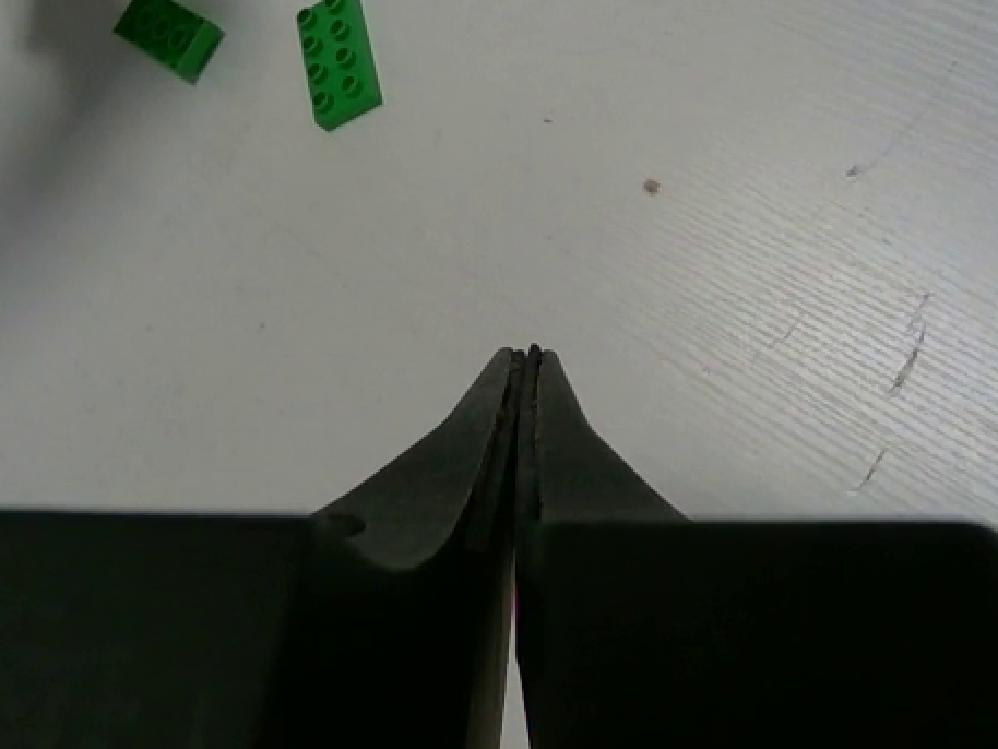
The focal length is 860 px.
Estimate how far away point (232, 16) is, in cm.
44.4
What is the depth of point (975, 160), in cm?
28.2
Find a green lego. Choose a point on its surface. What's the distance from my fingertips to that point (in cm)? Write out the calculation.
Where the fingertips would meet: at (527, 370), depth ~ 14.9 cm
Green lego: at (158, 27), depth ~ 45.2 cm
Forward = object depth - fingertip depth = 45.2 - 14.9 = 30.3 cm
Right of the fingertips ~ -21.0 cm
Down from the fingertips ~ -14.8 cm
Distance = sqrt(forward**2 + right**2 + down**2) = sqrt(30.3**2 + (-21.0)**2 + (-14.8)**2) = 39.7 cm
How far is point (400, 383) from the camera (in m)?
0.348
